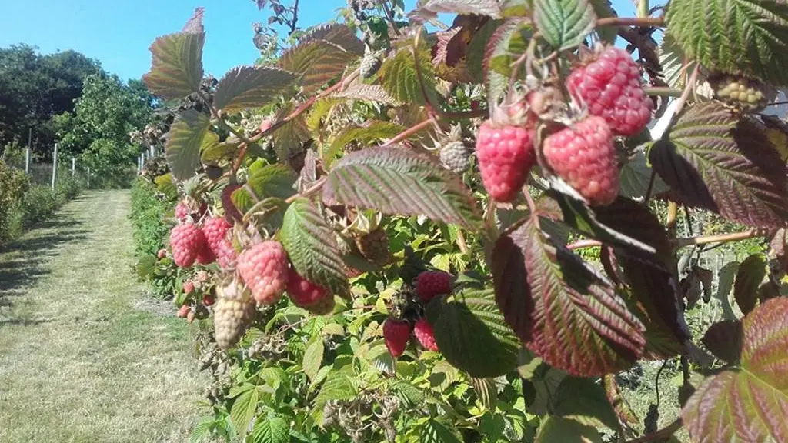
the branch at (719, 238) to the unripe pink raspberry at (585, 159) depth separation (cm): 14
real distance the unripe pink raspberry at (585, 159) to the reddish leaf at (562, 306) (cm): 5
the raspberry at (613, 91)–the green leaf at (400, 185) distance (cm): 8
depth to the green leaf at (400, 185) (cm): 31
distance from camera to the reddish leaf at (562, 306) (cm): 29
